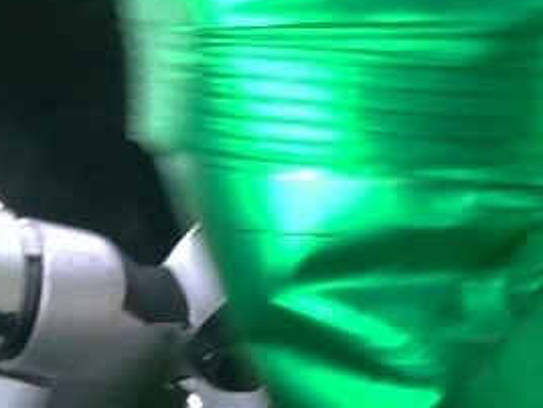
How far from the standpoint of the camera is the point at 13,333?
0.33 meters

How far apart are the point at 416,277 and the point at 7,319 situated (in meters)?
0.29

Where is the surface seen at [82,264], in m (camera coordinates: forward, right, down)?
(0.357, -0.082, 0.027)

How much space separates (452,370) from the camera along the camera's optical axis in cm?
6.9

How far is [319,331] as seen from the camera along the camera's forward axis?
2.92 inches

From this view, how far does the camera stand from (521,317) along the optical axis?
68 millimetres

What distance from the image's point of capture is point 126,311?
0.37m

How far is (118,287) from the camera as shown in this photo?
36.7 centimetres

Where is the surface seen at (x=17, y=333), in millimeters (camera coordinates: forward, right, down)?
(332, -104, 53)

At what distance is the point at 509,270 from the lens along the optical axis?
2.70 inches

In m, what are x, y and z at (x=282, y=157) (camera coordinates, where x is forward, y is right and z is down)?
(0.074, 0.001, -0.004)

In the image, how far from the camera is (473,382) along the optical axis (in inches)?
2.69

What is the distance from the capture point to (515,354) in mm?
68
